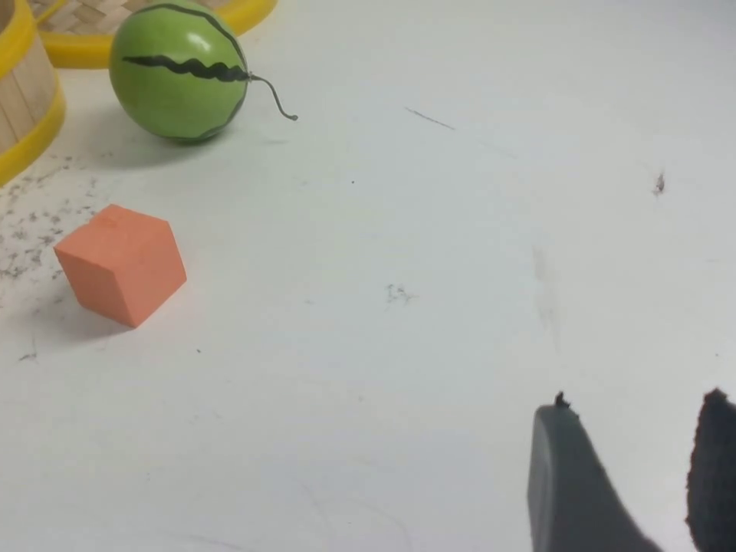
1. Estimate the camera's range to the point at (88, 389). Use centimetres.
28.5 cm
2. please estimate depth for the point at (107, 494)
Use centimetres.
24.9 cm
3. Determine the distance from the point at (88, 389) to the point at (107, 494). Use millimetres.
53 mm
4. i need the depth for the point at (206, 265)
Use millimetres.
337 mm
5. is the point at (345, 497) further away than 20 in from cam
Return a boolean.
False
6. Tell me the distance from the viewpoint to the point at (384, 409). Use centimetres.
26.7 cm
